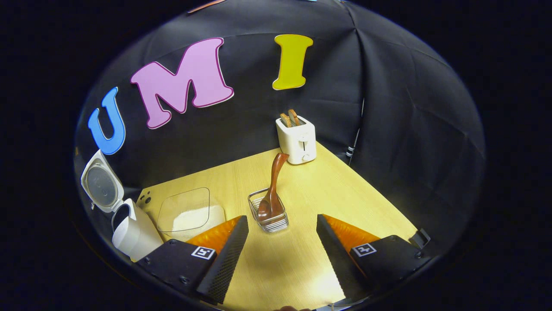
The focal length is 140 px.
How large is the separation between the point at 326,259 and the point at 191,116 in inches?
25.19

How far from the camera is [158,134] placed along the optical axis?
0.389 m

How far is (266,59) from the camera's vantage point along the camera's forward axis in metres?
0.380

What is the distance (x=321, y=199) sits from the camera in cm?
39.7

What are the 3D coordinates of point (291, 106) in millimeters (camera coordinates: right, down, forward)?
(67, -276, 591)

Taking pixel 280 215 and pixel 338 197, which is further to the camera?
pixel 338 197

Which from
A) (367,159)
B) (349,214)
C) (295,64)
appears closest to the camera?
(349,214)

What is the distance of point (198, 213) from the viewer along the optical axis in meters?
0.379

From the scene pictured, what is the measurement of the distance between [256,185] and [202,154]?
0.296m

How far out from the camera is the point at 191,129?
454mm

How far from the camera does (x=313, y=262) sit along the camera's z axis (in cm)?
23.1

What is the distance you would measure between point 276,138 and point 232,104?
0.288 meters

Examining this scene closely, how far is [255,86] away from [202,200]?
1.619 feet

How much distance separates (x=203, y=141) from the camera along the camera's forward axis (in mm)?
520

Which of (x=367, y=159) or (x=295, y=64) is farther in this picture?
(x=367, y=159)

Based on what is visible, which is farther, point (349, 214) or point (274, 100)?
point (274, 100)

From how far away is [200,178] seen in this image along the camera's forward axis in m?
0.577

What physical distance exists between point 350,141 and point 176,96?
861 mm

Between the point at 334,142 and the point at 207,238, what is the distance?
0.774 m

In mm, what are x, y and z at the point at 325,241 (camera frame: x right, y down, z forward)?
(46, 87, 105)

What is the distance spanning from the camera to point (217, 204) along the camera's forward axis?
38.8cm

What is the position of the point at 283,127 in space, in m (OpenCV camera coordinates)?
(0.025, -0.145, 0.531)

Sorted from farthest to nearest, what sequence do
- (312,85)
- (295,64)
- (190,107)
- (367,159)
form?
(367,159)
(312,85)
(295,64)
(190,107)
